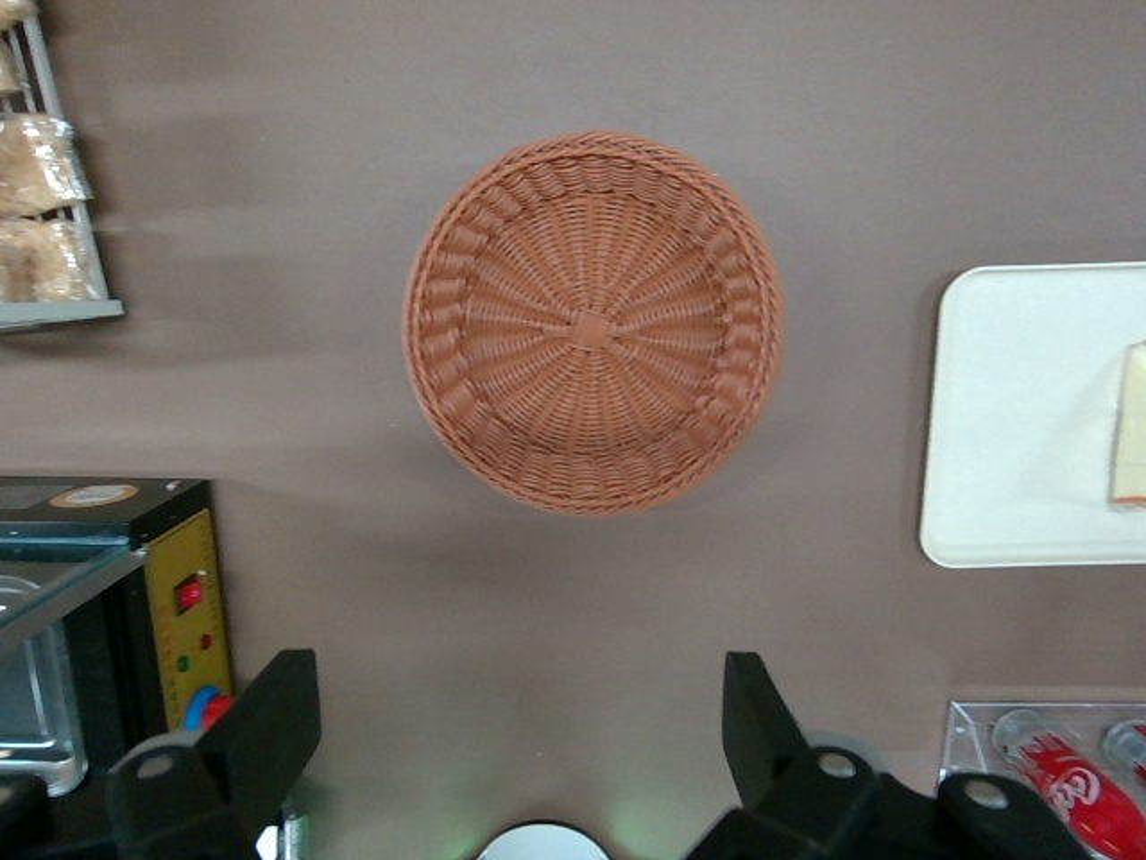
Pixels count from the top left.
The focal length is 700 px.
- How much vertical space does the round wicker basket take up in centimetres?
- approximately 5.9cm
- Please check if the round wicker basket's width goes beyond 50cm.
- no
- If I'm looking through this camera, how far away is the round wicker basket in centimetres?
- approximately 57.7cm
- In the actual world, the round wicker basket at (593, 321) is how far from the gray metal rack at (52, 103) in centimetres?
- approximately 45.9cm
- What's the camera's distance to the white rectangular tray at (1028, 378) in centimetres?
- approximately 59.2cm
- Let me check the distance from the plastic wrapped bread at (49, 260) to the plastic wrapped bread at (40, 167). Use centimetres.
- approximately 7.0cm
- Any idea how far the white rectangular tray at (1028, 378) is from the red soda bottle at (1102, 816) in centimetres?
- approximately 37.3cm
